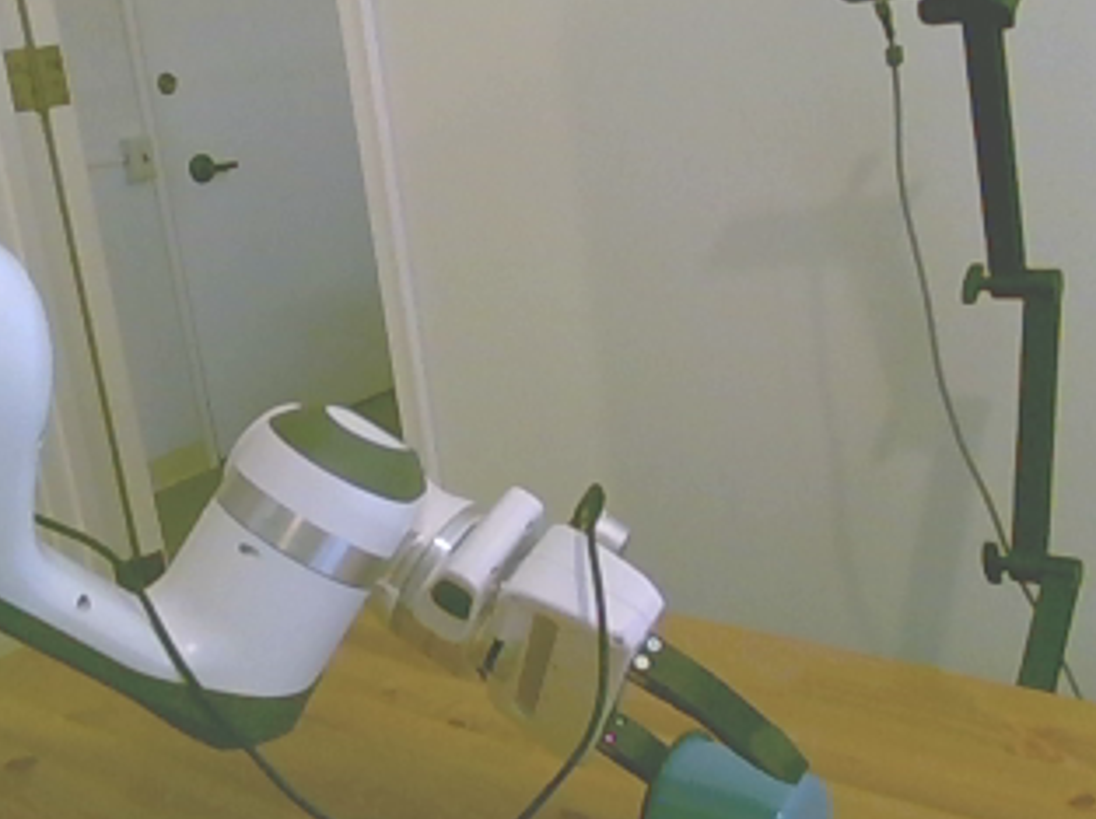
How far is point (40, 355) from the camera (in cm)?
55.6
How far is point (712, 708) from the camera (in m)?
0.691
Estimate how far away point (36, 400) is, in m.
0.557
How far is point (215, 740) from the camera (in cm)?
67.9
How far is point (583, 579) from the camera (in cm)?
67.8
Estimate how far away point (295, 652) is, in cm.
67.8
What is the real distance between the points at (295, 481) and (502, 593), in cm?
11.9
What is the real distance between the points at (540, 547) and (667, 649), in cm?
8.3
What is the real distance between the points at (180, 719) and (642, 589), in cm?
23.3
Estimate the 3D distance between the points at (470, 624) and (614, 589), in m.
0.089
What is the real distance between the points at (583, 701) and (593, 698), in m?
0.013
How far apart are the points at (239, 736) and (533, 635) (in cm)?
16.1
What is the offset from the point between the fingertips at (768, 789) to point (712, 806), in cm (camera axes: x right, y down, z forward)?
-2.4, 2.0, 3.4
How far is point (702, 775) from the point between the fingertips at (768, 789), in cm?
5.2
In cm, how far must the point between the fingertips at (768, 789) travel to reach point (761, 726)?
5.5
